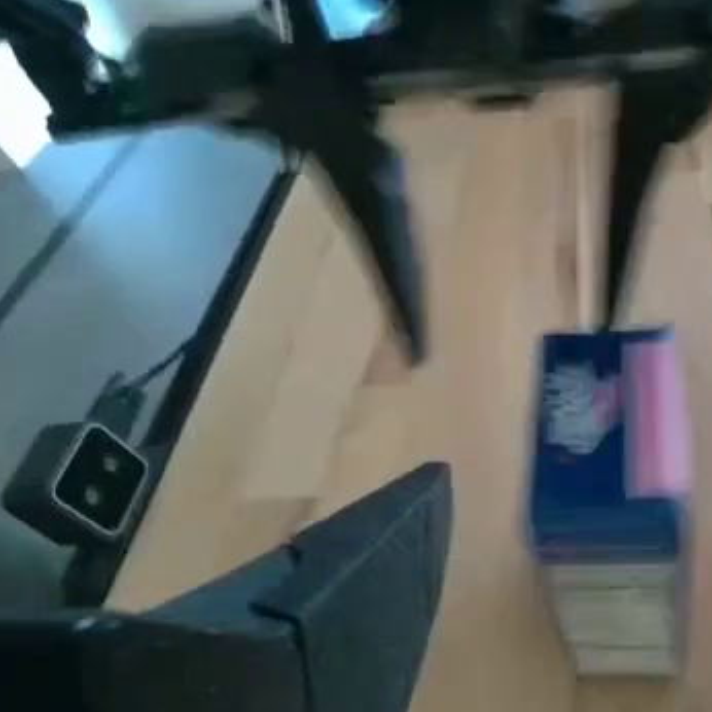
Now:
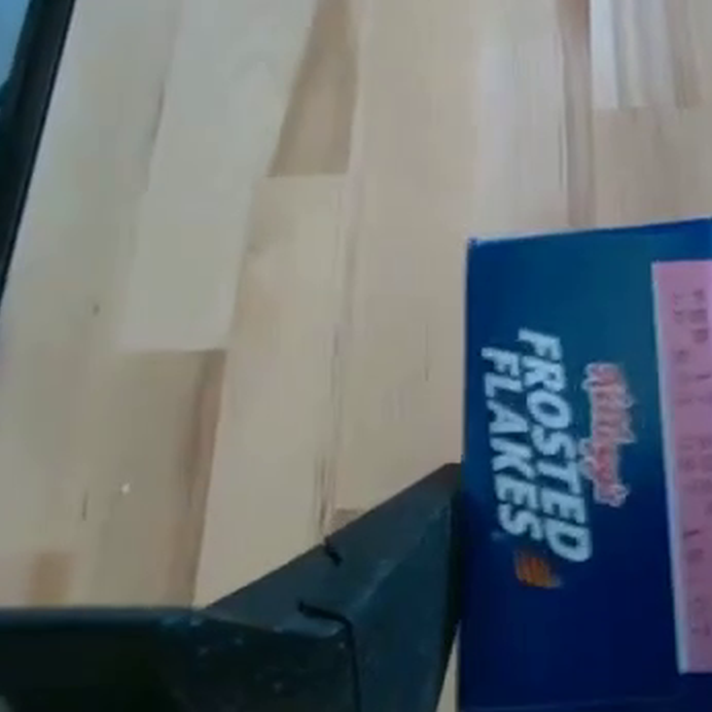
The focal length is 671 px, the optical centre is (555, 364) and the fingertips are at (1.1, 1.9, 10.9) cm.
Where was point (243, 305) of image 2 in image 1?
[336, 466]
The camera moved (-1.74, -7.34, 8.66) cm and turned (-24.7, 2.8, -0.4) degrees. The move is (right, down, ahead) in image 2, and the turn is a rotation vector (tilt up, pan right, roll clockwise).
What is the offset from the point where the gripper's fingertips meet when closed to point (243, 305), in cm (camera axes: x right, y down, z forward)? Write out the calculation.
Same point in image 1: (336, 466)
Lens distortion: small
Corrected for the turn = (336, 466) rotated by (24.7, -2.8, 0.4) degrees = (292, 168)
Disparity in y = 168 - 305 = -137 px
Pixels from centre = 168 - 364 = -196 px
Depth = (focal length * move down - pixels from centre * move ahead) / disparity = (671 * (-7.34) - (-196) * 8.66) / (-137) = (-4925.14 - (-1697.36)) / (-137) = -3227.78 / (-137) = 23.6 cm
Right of the camera = (x - centre x) * depth / focal length = (243 - 555) * 23.6 / 671 = -11.0 cm
Down from the camera = (y - centre y) * depth / focal length = (305 - 364) * 23.6 / 671 = -2.1 cm
From the fingertips = (right, down, depth) - fingertips = (-11.0, -2.1, 23.6) - (1.1, 1.9, 10.9) = (-12.1, -4.0, 12.7) cm
Would the fingertips close on that exact spot? no
